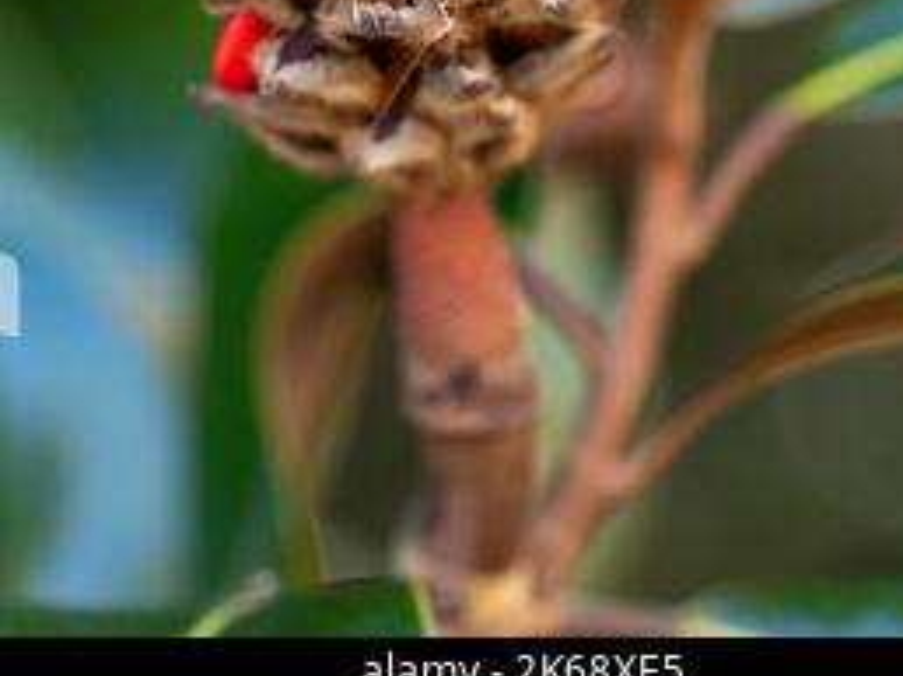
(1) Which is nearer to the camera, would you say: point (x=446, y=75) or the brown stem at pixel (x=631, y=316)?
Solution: Point (x=446, y=75).
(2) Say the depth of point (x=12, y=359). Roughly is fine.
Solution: ~52 cm.
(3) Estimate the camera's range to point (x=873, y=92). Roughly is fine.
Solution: ~46 cm.
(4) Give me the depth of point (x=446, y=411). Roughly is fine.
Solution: ~40 cm.
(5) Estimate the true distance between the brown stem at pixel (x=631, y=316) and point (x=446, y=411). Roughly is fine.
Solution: ~4 cm.
